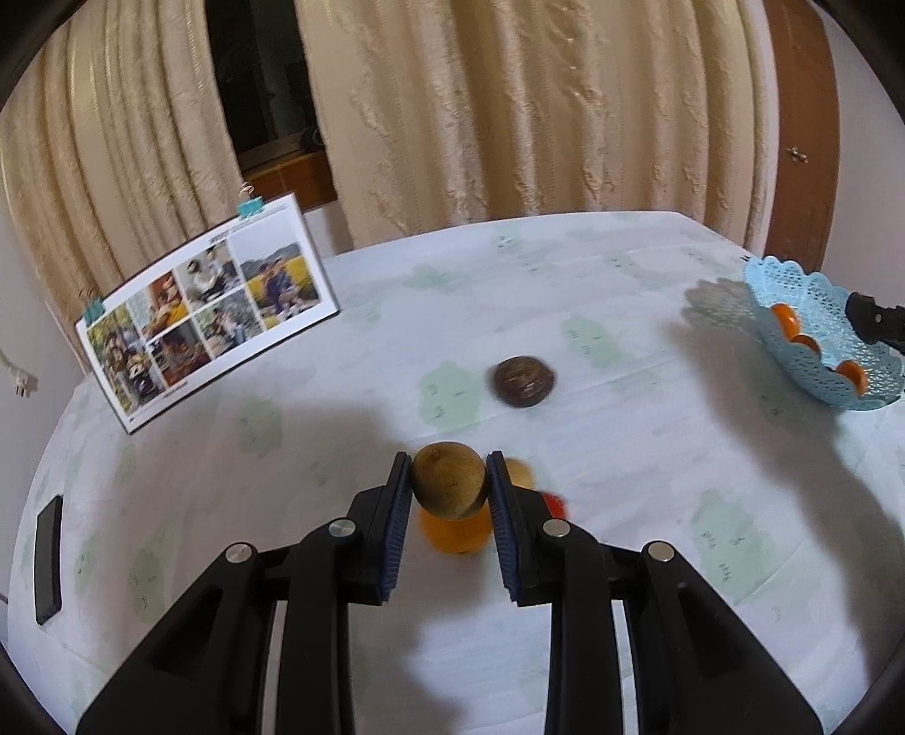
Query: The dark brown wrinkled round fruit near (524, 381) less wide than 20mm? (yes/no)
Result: No
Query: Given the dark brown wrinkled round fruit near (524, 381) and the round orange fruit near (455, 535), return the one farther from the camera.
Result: The dark brown wrinkled round fruit
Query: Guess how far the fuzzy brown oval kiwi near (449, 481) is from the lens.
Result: 105mm
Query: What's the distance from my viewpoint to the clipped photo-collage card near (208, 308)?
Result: 288mm
